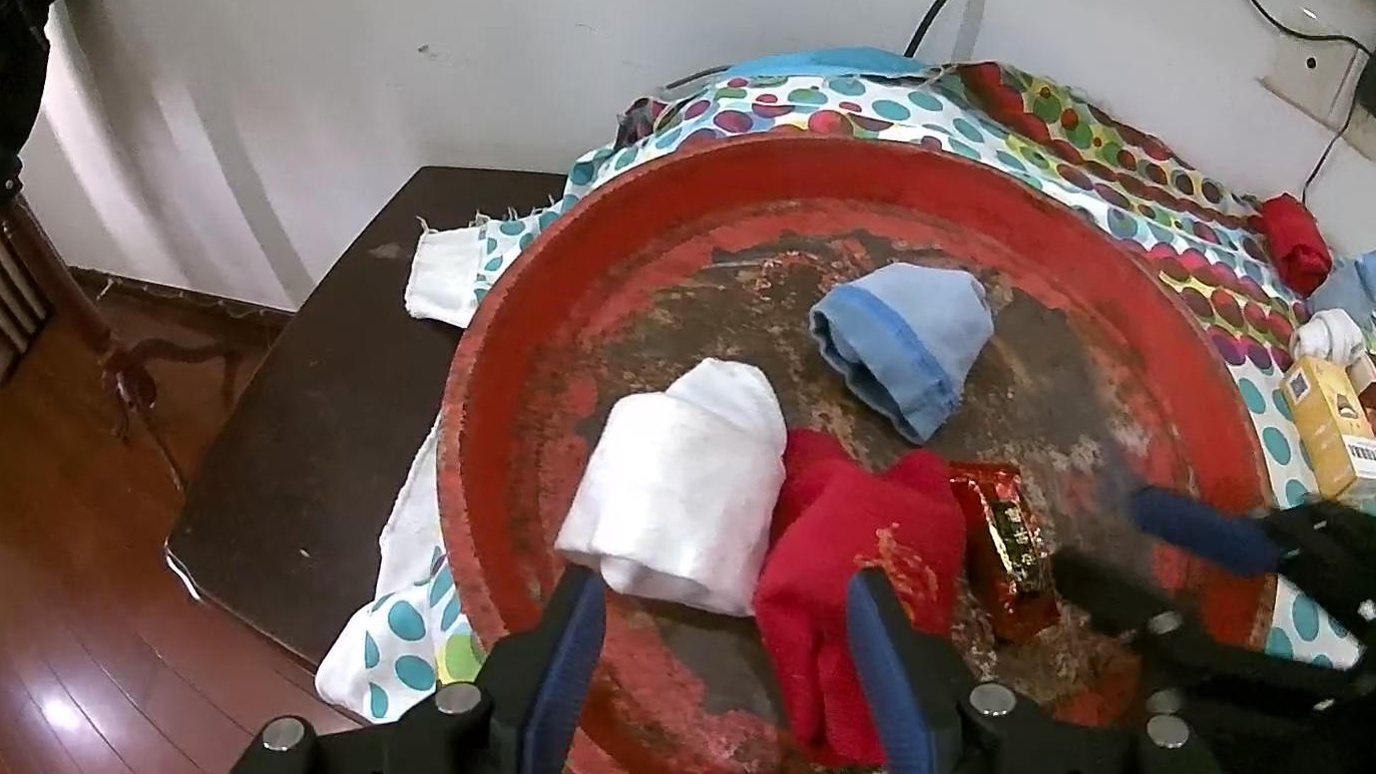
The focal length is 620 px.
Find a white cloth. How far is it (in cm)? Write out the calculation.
Location: (681, 480)
Opposite edges: (592, 457), (775, 499)
Size in the image = √((775 - 592)² + (499 - 457)²) = 188 px
Physical size ≈ 5.6 cm
Depth = focal length × physical size / size in the image = 620 × 5.6 / 188 = 18.5 cm
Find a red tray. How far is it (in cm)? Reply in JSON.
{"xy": [704, 254], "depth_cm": 28.5}
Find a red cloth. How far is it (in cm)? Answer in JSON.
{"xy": [843, 520], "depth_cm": 16.1}
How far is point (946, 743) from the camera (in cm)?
6.8
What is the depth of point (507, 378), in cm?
21.9
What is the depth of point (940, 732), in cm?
7.0
